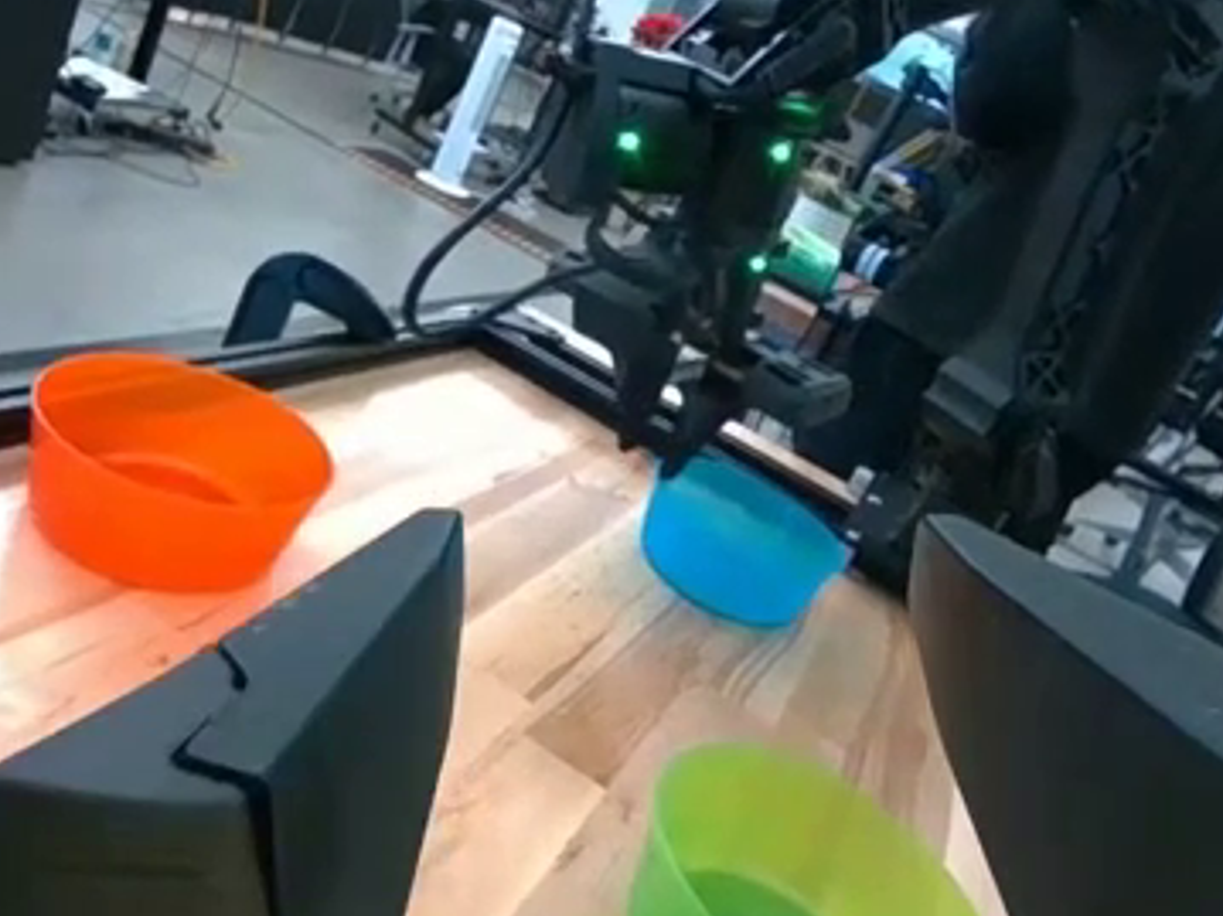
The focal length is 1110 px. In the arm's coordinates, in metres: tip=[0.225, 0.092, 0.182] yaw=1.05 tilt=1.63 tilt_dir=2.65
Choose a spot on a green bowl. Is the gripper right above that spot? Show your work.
Green bowl: at (792, 890)
Going straight down, the gripper lands: below the picture
Error right in the picture ~ 0.151 m
Error up in the picture ~ 0.237 m
Picture right, in the arm's axes = (cos(yaw), sin(yaw)) = (cos(1.05), sin(1.05)) = (0.498, 0.867)
Picture up, in the arm's axes = (-sin(yaw), cos(yaw)) = (-0.867, 0.498)
Move = error right * picture right + error up * picture up = 0.151 * (0.498, 0.867) + 0.237 * (-0.867, 0.498) = (-0.130, 0.249) m
New position = tip + move = (0.225, 0.092) + (-0.130, 0.249) = (0.095, 0.341) m
Length of the move = sqrt((-0.130)**2 + 0.249**2) = 0.281 m
Lined up (within 0.02 m)? 0.281 >= 0.02, so no
